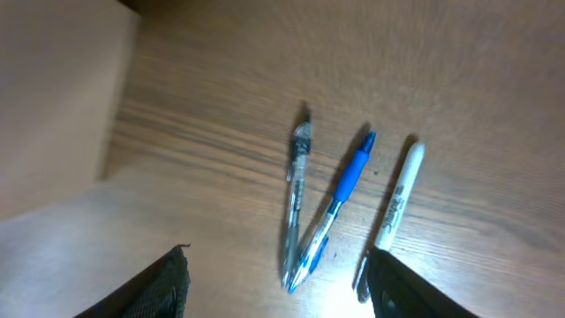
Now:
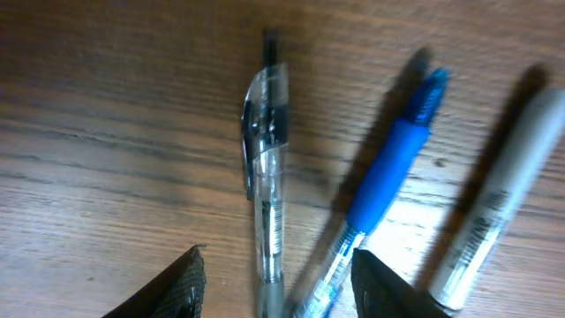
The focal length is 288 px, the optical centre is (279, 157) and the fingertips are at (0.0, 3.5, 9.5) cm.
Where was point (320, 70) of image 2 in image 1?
[326, 127]
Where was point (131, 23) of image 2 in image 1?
[252, 100]
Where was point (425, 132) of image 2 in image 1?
[367, 156]
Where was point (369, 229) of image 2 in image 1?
[343, 199]
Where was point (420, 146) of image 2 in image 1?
[364, 161]
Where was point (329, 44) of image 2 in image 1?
[330, 117]
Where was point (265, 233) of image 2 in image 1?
[294, 197]
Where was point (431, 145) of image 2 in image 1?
[371, 164]
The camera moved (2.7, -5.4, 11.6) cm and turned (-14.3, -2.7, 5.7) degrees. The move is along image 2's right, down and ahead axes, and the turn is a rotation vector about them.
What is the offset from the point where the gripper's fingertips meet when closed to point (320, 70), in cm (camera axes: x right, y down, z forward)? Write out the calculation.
Same point in image 1: (326, 127)
Lens distortion: small, but the shift is too small to rely on once the turn is undone
Depth by eye: about 9.0 cm
Right of the camera = (x - centre x) * depth / focal length = (320 - 279) * 9.0 / 288 = 1.3 cm
Down from the camera = (y - centre y) * depth / focal length = (70 - 157) * 9.0 / 288 = -2.7 cm
Offset = (right, down, depth) - fingertips = (1.3, -2.7, 9.0) - (0.0, 3.5, 9.5) = (1.3, -6.2, -0.5) cm
If I closed now, would that point be between the fingertips? no
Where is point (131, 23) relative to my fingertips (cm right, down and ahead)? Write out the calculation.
Same point in image 1: (252, 100)
Lens distortion: small
Corrected for the turn = (252, 100) rotated by (14.3, 2.7, -5.7) degrees = (254, 23)
Disparity in x = 254 - 131 = 123 px
Pixels from centre = 254 - 279 = -25 px
Depth = (focal length * move right - pixels from centre * move ahead) / disparity = (288 * 2.7 - (-25) * 11.6) / 123 = (777.6 - (-290)) / 123 = 1067.6 / 123 = 8.7 cm
Right of the camera = (x - centre x) * depth / focal length = (131 - 279) * 8.7 / 288 = -4.5 cm
Down from the camera = (y - centre y) * depth / focal length = (23 - 157) * 8.7 / 288 = -4.0 cm
Offset = (right, down, depth) - fingertips = (-4.5, -4.0, 8.7) - (0.0, 3.5, 9.5) = (-4.5, -7.5, -0.8) cm
If I closed now, would that point be between the fingertips? no
